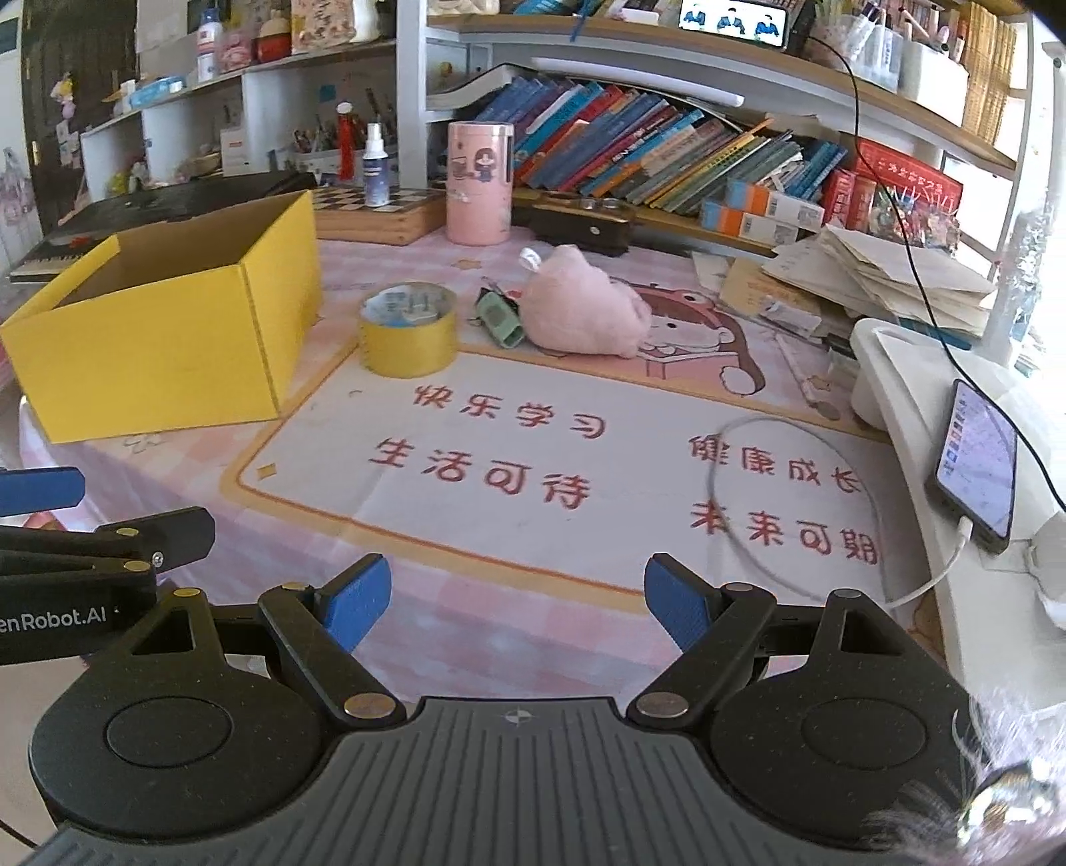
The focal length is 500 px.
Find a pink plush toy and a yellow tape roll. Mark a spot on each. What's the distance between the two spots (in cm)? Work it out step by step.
Pink plush toy: at (579, 307), depth ≈ 36.3 cm
Yellow tape roll: at (408, 336), depth ≈ 35.0 cm
Difference in the image plane ≈ 12.8 cm
Depth difference = 36.3 − 35.0 = 1.3 cm
Straight-line distance = √(difference in the image plane² + depth difference²) = √(12.8² + 1.3²) = 12.9 cm
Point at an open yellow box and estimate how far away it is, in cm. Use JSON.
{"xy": [166, 347], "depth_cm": 26.7}
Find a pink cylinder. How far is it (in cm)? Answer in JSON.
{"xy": [480, 182], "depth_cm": 55.2}
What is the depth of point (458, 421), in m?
0.33
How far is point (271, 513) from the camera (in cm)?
26.2
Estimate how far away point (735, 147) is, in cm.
58.4
